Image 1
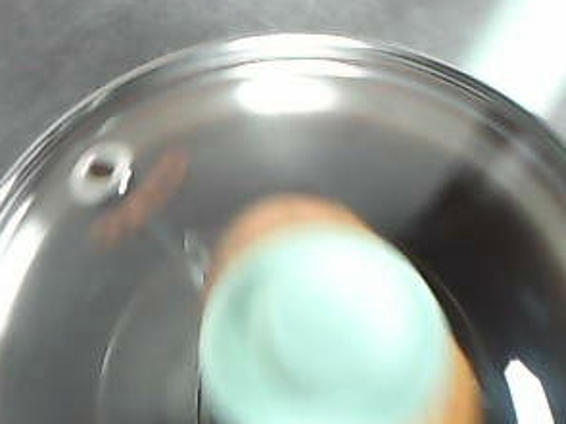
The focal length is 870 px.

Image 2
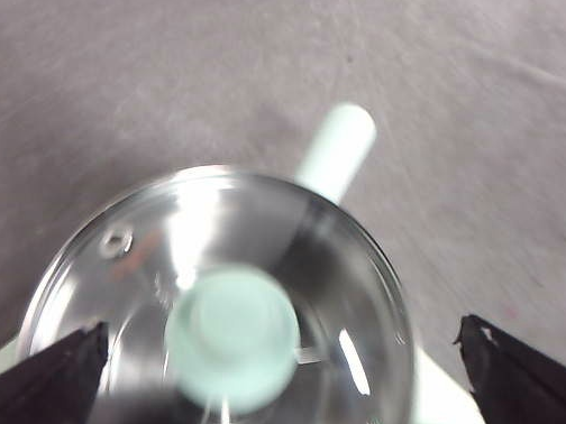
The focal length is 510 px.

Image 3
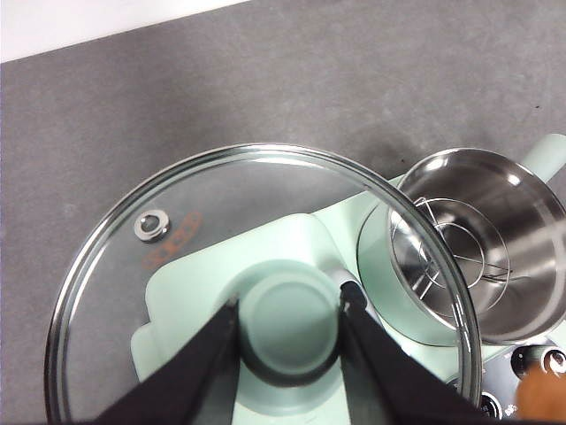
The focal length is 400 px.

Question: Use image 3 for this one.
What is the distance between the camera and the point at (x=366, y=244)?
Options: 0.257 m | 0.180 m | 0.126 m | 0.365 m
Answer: 0.365 m

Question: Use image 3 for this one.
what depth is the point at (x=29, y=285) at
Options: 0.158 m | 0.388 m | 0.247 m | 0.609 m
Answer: 0.388 m

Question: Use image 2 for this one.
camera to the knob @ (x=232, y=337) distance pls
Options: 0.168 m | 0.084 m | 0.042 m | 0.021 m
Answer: 0.168 m

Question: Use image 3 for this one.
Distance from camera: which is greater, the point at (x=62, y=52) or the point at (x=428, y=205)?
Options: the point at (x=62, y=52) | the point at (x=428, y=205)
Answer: the point at (x=62, y=52)

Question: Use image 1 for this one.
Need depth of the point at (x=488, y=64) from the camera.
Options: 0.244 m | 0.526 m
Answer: 0.244 m

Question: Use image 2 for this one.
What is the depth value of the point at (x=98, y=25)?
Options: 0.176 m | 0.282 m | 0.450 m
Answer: 0.450 m

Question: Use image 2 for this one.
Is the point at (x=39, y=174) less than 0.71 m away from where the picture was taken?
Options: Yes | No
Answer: Yes

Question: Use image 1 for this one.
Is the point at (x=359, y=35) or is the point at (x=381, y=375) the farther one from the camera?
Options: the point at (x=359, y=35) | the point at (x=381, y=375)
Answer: the point at (x=359, y=35)

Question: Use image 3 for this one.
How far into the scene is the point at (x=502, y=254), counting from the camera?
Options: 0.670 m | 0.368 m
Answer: 0.368 m

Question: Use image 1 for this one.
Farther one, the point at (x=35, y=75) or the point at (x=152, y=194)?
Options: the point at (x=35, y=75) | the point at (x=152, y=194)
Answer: the point at (x=35, y=75)

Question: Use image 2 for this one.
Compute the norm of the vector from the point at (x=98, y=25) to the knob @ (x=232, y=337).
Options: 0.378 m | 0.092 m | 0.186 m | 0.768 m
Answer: 0.378 m

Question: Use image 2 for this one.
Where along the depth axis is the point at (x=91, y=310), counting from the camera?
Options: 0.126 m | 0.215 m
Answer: 0.215 m

